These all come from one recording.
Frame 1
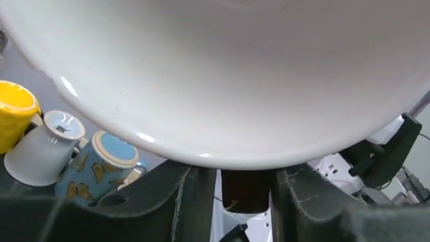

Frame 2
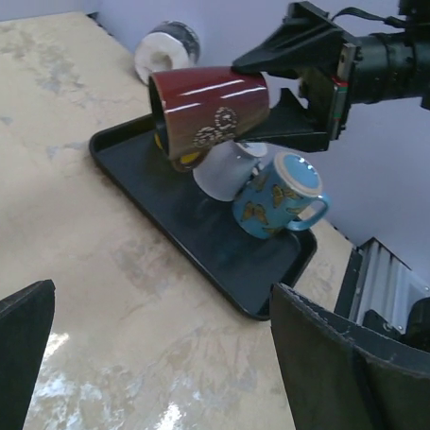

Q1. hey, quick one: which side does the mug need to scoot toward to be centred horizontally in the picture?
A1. left

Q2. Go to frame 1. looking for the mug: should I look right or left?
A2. left

